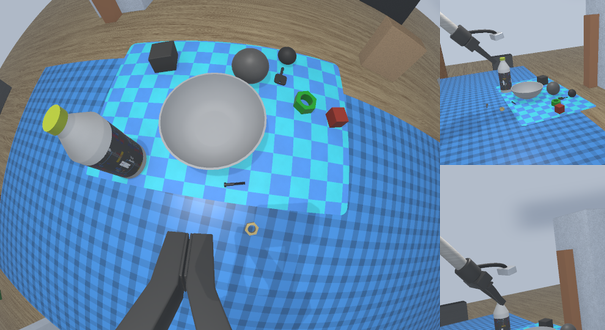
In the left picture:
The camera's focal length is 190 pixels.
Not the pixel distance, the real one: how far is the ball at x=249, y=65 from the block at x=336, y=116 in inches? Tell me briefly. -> The ball at x=249, y=65 and the block at x=336, y=116 sit about 7.1 inches from each other.
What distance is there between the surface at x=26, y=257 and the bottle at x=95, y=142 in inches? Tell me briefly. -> distance from the surface at x=26, y=257 to the bottle at x=95, y=142 is roughly 18.9 inches
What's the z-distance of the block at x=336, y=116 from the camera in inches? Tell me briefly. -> From the viewpoint of this photo, the block at x=336, y=116 is 11.7 inches away.
